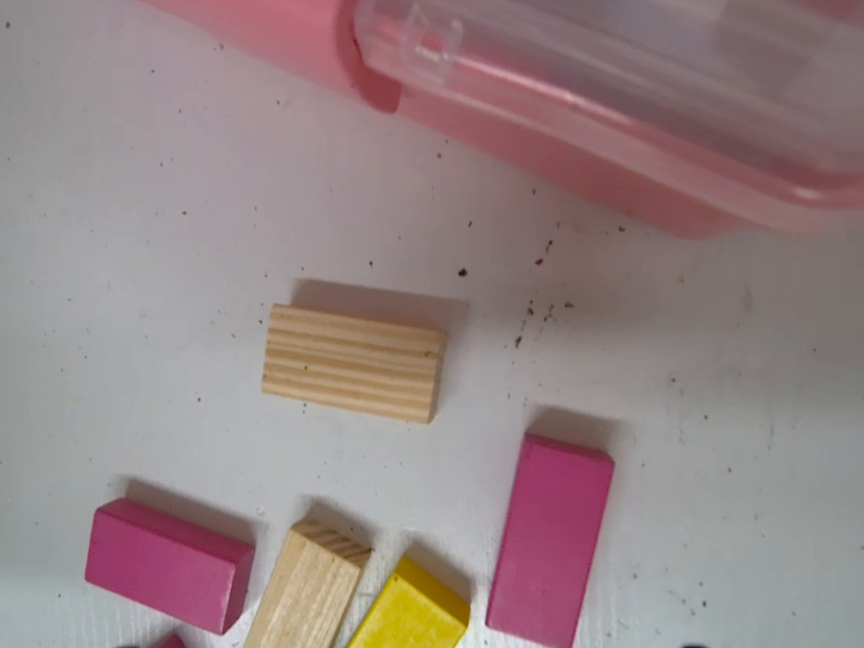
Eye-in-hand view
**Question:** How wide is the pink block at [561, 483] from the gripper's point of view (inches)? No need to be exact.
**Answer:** My estimate is 1 inch.

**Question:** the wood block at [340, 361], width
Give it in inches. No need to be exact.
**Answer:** My estimate is 1 inch.

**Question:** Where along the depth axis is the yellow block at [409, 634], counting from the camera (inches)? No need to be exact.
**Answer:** 7 inches from the camera.

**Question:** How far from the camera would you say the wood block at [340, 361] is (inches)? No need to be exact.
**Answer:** I'd estimate 7 inches.

